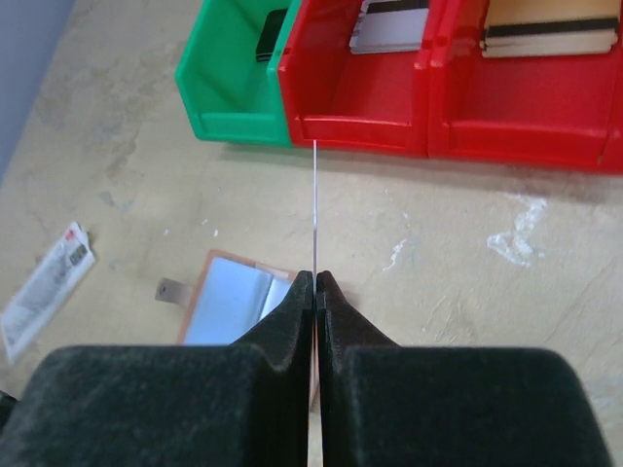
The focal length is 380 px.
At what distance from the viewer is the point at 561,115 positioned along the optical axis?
272 millimetres

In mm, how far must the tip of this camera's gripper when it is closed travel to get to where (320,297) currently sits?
36

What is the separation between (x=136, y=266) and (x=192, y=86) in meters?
0.204

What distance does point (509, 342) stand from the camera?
248mm

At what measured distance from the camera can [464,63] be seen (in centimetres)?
27.9

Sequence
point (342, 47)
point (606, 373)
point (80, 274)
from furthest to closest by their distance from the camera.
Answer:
point (80, 274), point (342, 47), point (606, 373)

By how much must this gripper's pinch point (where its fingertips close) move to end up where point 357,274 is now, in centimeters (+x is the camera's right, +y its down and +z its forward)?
(3.3, 1.3, 15.8)

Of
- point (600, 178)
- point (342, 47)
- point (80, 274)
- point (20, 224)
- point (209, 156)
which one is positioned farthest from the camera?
point (20, 224)

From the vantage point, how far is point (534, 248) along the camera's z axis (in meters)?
0.257

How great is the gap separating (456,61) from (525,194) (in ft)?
0.341

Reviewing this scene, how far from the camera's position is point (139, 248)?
0.429m

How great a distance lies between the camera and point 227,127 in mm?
365

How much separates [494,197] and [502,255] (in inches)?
1.73

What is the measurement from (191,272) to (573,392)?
0.385 meters

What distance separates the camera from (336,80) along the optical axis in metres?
0.356

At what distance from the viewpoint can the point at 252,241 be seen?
1.189 feet

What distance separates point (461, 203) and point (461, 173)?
0.081 feet

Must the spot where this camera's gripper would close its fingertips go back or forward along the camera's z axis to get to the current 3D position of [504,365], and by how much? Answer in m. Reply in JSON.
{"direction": "back", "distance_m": 0.116}

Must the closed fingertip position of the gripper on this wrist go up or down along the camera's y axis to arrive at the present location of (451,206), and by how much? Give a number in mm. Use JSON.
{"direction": "up", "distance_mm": 40}

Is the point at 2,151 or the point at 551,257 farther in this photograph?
the point at 2,151

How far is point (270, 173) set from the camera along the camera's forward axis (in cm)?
37.5

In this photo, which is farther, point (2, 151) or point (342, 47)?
point (2, 151)

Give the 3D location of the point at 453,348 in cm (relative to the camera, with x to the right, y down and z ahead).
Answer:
(1.2, 1.0, 3.5)

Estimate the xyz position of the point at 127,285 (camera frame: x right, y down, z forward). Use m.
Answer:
(-0.213, 0.052, 0.423)

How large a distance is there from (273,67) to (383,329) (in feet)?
0.726

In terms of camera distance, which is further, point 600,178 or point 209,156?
point 209,156

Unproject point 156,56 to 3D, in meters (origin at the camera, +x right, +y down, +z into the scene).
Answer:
(-0.222, -0.250, 0.519)
